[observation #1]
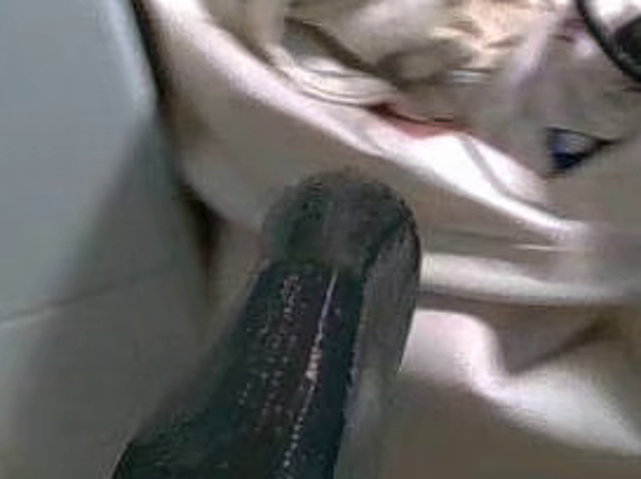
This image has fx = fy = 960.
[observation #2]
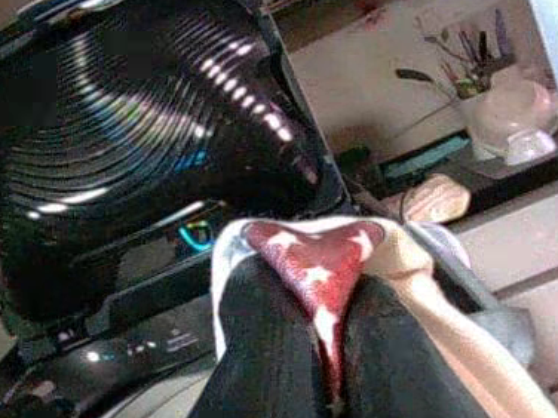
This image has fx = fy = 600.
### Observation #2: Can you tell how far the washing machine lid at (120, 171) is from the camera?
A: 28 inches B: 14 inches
A

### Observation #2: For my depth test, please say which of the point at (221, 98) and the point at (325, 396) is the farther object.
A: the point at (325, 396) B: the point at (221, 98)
B

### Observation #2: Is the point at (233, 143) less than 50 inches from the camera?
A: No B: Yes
B

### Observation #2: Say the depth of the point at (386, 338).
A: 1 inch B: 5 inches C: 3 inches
C

